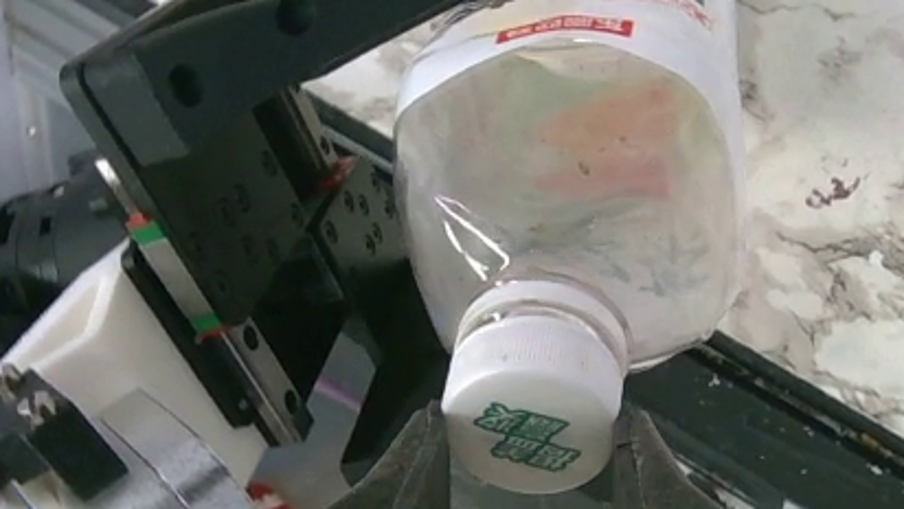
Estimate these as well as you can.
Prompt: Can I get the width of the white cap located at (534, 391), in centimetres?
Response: 2.8 centimetres

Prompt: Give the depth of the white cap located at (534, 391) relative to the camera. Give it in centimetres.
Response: 13.8 centimetres

